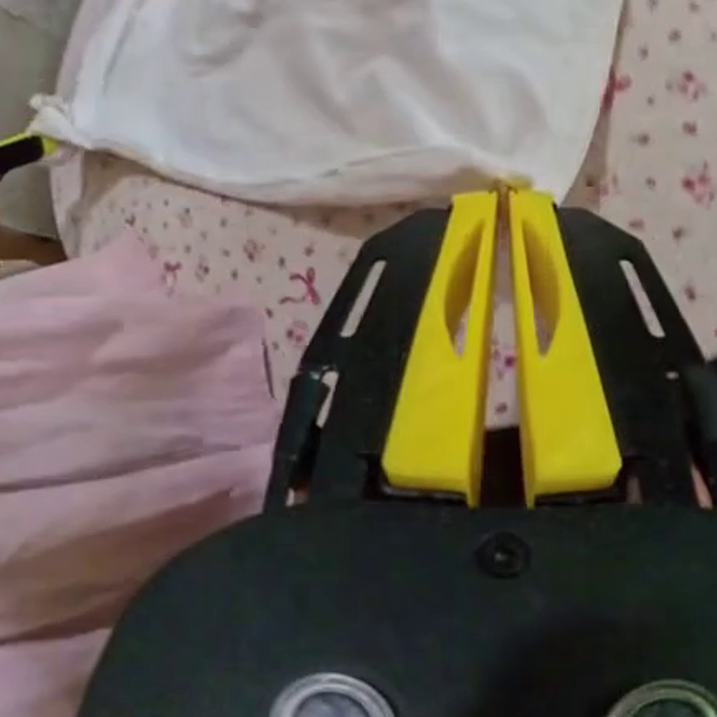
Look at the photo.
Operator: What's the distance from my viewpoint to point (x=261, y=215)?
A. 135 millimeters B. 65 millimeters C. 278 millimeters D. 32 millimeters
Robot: C
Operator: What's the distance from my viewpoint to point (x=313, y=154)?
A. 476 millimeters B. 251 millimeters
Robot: B
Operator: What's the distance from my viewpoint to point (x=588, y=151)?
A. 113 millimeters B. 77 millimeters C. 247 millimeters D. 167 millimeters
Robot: D
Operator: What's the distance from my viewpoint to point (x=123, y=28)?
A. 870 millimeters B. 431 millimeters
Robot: B
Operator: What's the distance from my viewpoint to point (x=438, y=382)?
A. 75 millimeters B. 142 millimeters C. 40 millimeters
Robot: A
